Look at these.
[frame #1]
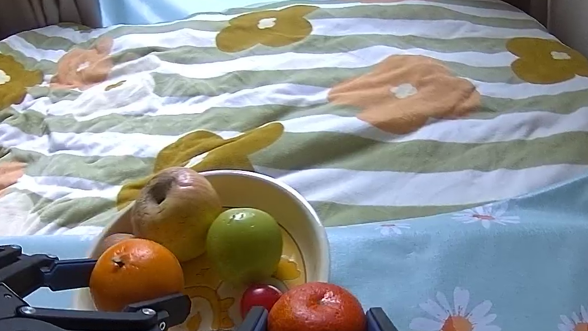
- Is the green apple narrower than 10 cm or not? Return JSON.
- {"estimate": true}
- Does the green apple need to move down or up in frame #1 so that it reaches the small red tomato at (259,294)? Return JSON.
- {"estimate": "down"}
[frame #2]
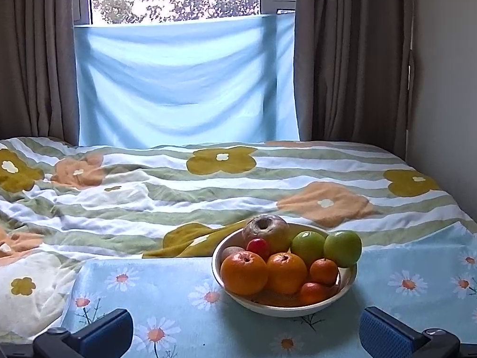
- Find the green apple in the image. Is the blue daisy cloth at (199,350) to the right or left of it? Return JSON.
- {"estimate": "left"}
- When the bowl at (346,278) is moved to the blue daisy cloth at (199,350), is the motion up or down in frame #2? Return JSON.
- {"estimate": "down"}
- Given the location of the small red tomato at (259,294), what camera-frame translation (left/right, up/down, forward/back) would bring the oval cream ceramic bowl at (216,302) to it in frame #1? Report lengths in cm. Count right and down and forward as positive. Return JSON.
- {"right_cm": 3.6, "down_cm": -1.2, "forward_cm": -2.9}
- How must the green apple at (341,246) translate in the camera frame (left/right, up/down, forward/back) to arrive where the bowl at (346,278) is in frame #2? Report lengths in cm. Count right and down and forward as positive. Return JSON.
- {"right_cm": 1.2, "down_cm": 4.4, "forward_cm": 1.4}
